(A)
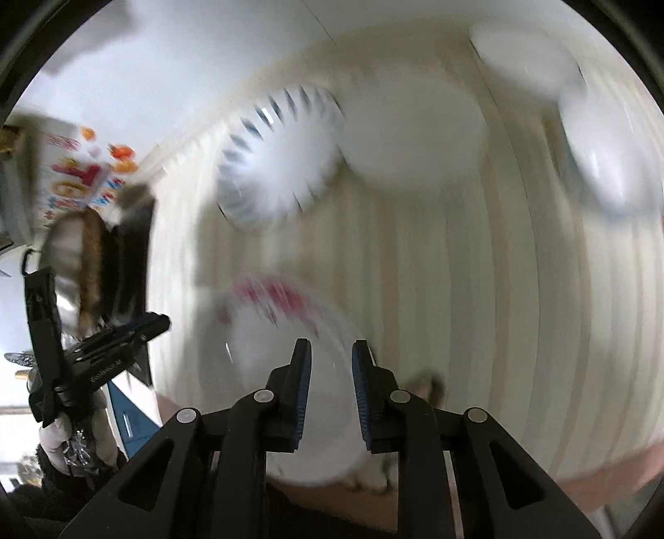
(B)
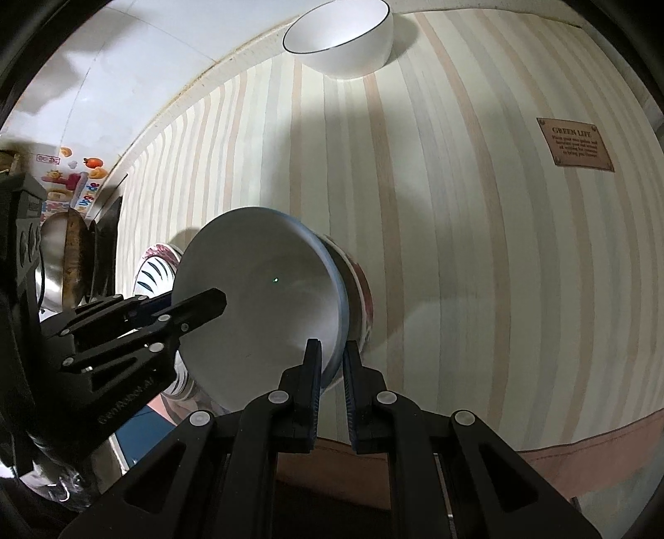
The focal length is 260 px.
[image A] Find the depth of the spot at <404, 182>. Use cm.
20.3 cm
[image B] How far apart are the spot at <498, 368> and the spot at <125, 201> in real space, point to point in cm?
74.4 cm
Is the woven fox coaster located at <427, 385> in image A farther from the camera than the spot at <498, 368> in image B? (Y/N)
Y
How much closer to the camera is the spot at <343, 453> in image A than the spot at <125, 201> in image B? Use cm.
26.1 cm
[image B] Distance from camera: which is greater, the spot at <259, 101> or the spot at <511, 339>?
The spot at <259, 101>
